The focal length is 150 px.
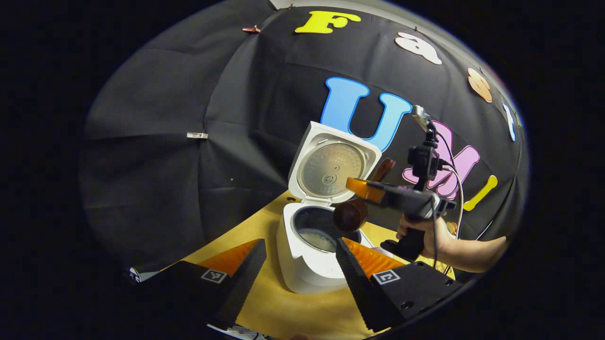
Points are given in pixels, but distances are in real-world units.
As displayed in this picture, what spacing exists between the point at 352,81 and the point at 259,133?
47.0cm

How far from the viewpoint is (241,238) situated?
15.22 inches

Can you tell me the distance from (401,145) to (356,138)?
0.26 metres

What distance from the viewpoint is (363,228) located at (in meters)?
0.66

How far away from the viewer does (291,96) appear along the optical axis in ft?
1.76

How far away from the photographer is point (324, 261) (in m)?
0.21

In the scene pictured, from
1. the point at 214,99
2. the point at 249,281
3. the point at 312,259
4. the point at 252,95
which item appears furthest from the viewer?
the point at 252,95

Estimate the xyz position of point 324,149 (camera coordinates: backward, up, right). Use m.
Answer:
(-0.369, 0.072, 0.054)

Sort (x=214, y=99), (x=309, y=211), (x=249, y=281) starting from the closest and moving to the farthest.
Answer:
(x=249, y=281)
(x=309, y=211)
(x=214, y=99)

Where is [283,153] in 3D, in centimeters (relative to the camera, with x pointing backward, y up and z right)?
(-67.3, 10.8, -8.6)

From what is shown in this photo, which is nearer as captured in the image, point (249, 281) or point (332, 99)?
point (249, 281)

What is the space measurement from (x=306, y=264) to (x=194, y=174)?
614 mm

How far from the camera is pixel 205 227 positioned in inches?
24.75

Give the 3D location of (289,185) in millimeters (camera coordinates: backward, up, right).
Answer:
(-412, -34, -35)

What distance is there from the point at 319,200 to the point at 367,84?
0.50m

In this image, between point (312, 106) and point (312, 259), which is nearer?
point (312, 259)

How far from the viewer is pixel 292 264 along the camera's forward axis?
0.754ft

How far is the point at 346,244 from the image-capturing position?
0.413 ft

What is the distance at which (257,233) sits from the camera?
1.418 ft

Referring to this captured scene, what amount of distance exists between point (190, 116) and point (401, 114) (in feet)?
2.65

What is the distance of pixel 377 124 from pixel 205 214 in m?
0.89

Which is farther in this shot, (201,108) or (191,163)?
(191,163)

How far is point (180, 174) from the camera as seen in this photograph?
1.566ft
